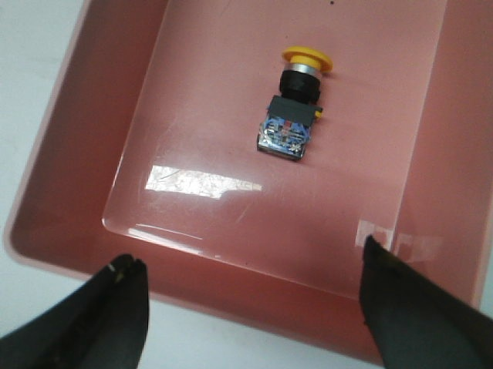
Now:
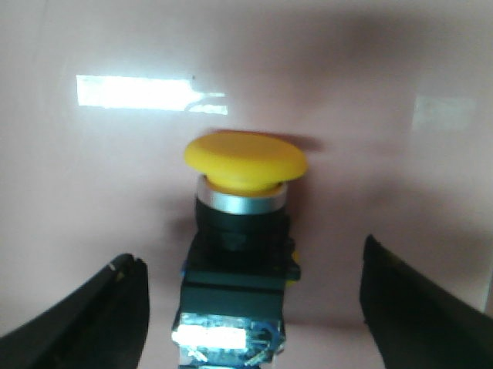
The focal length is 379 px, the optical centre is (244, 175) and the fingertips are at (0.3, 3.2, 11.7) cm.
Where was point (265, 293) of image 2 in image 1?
[306, 112]
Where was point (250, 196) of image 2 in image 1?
[309, 66]
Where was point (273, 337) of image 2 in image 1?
[305, 136]
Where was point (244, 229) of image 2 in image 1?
[304, 79]
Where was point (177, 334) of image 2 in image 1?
[262, 126]
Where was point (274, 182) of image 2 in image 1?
[320, 62]
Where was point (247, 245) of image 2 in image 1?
[303, 88]
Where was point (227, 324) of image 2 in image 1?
[286, 124]
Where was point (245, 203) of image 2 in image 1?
[307, 68]
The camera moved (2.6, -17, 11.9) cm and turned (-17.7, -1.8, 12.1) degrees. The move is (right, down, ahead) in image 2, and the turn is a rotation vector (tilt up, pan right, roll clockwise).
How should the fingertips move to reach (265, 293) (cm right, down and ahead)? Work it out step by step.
Same point in image 1: (306, 112)
Lens distortion: small
Corrected for the turn = (306, 112) rotated by (17.7, 1.8, -12.1) degrees = (296, -34)
Disparity in y = -34 - 293 = -327 px
Pixels from centre = -34 - 175 = -209 px
Depth = (focal length * move down - pixels from centre * move ahead) / disparity = (379 * (-17) - (-209) * 11.9) / (-327) = (-6443 - (-2487.1)) / (-327) = -3955.9 / (-327) = 12.1 cm
Right of the camera = (x - centre x) * depth / focal length = (265 - 244) * 12.1 / 379 = 0.7 cm
Down from the camera = (y - centre y) * depth / focal length = (293 - 175) * 12.1 / 379 = 3.8 cm
From the fingertips = (right, down, depth) - fingertips = (0.7, 3.8, 12.1) - (0.3, 3.2, 11.7) = (0.4, 0.6, 0.4) cm
If I closed now, would that point be between the fingertips? yes
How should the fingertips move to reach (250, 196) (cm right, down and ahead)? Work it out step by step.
Same point in image 1: (309, 66)
Lens distortion: small
Corrected for the turn = (309, 66) rotated by (17.7, 1.8, -12.1) degrees = (291, -94)
Disparity in y = -94 - 196 = -290 px
Pixels from centre = -94 - 175 = -269 px
Depth = (focal length * move down - pixels from centre * move ahead) / disparity = (379 * (-17) - (-269) * 11.9) / (-290) = (-6443 - (-3201.1)) / (-290) = -3241.9 / (-290) = 11.2 cm
Right of the camera = (x - centre x) * depth / focal length = (250 - 244) * 11.2 / 379 = 0.2 cm
Down from the camera = (y - centre y) * depth / focal length = (196 - 175) * 11.2 / 379 = 0.6 cm
From the fingertips = (right, down, depth) - fingertips = (0.2, 0.6, 11.2) - (0.3, 3.2, 11.7) = (-0.1, -2.6, -0.5) cm
If I closed now, would that point be between the fingertips? no
